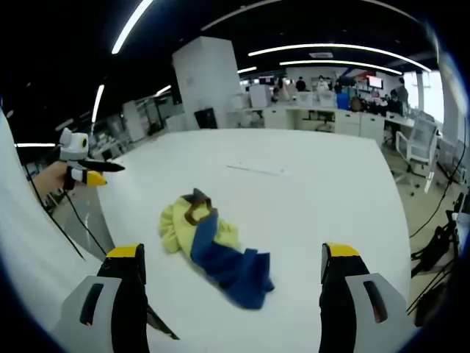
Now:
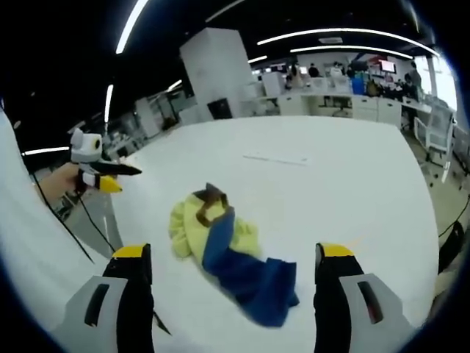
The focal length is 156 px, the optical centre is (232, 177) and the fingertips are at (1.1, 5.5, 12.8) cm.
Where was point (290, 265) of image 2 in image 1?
[265, 255]
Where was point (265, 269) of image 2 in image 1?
[243, 259]
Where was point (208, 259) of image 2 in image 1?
[196, 252]
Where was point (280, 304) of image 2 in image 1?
[258, 289]
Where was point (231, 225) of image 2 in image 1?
[215, 224]
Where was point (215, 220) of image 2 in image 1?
[201, 219]
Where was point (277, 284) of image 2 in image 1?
[253, 272]
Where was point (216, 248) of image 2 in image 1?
[202, 243]
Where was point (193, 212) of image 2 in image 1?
[182, 213]
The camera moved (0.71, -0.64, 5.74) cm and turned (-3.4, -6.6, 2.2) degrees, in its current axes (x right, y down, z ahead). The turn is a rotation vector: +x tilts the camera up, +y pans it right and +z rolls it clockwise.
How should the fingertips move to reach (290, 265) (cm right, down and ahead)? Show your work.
Same point in image 1: (265, 255)
Lens distortion: too large to triangulate
Depth by eye ≈ 19.1 cm
Right of the camera ≈ 8.5 cm
Down from the camera ≈ 12.8 cm
From the fingertips = (right, down, depth) - fingertips = (8.5, 12.8, 19.1) - (1.1, 5.5, 12.8) = (7.4, 7.3, 6.3) cm
Between the fingers? no
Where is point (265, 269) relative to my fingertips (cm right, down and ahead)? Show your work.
Same point in image 1: (243, 259)
Lens distortion: too large to triangulate
Depth by eye ≈ 19.1 cm
Right of the camera ≈ 4.7 cm
Down from the camera ≈ 13.1 cm
From the fingertips = (right, down, depth) - fingertips = (4.7, 13.1, 19.1) - (1.1, 5.5, 12.8) = (3.6, 7.6, 6.3) cm
Between the fingers? no
